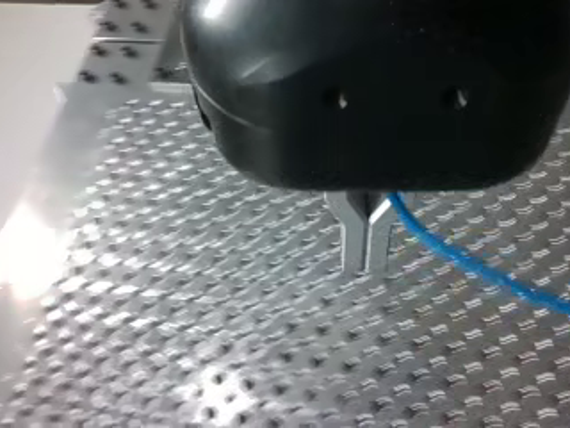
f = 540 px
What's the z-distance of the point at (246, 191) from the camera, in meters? It's roughly 0.403 m from the lens.
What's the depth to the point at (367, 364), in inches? Roughly 12.8 in from the viewpoint.
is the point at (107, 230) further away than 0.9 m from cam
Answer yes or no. No
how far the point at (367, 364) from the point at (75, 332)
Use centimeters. 19.7 cm or so.
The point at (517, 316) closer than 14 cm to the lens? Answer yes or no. No
